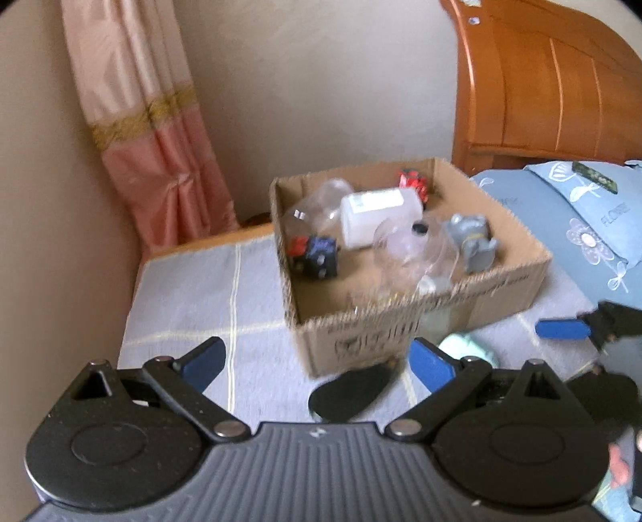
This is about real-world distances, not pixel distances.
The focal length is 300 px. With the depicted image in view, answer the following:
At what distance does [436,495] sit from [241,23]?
92.1 centimetres

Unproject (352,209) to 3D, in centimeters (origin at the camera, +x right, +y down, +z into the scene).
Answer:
(4.0, -6.5, 30.6)

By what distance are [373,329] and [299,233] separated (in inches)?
6.25

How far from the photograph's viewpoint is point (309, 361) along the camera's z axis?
22.7cm

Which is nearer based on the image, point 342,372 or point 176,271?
point 342,372

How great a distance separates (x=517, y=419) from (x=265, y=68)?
2.919ft

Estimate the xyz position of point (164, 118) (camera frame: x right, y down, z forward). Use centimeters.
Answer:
(-28.3, -29.2, 46.4)

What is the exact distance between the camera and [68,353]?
38.5 cm

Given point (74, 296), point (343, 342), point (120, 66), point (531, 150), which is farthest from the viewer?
point (531, 150)

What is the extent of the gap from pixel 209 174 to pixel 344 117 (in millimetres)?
430

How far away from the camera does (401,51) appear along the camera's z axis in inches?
26.25

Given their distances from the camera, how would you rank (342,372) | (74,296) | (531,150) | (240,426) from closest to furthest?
(240,426)
(342,372)
(74,296)
(531,150)

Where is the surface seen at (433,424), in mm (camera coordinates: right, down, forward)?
(27, 35, 59)

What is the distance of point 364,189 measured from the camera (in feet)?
1.371

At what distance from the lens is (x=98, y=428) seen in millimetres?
50

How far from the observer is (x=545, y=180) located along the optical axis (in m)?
0.644

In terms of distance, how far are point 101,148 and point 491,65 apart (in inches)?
37.44

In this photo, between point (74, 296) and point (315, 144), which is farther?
point (315, 144)

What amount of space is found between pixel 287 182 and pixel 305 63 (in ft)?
1.803

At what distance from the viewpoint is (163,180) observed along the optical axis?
558 mm

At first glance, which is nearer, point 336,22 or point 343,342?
point 343,342

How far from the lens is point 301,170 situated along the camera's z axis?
91.2 cm

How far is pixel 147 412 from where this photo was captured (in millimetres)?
61
